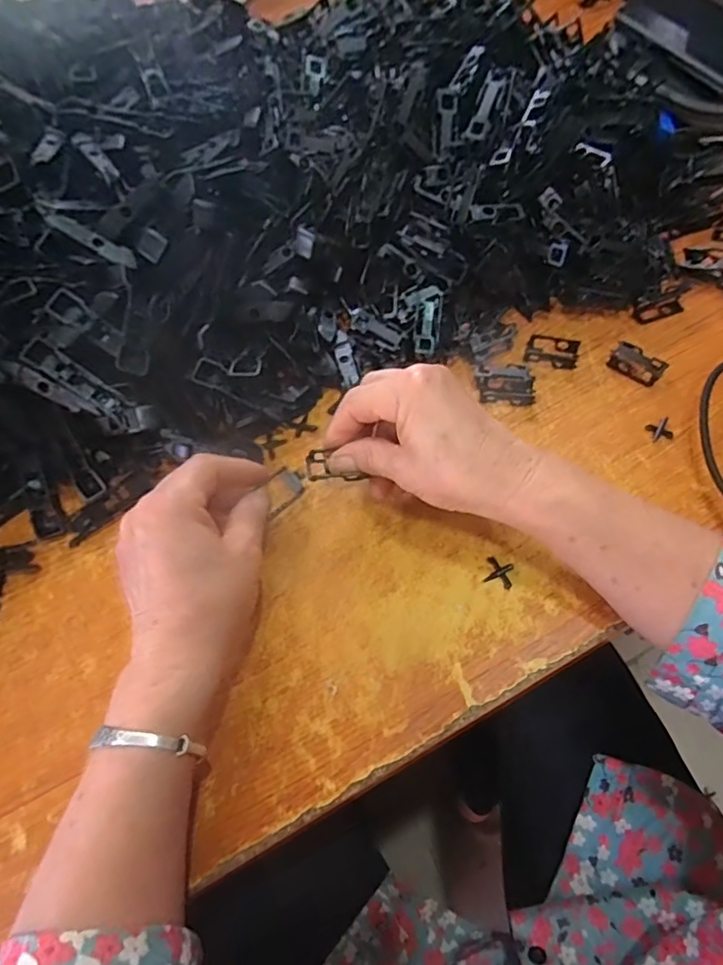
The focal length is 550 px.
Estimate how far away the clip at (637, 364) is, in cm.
40.5
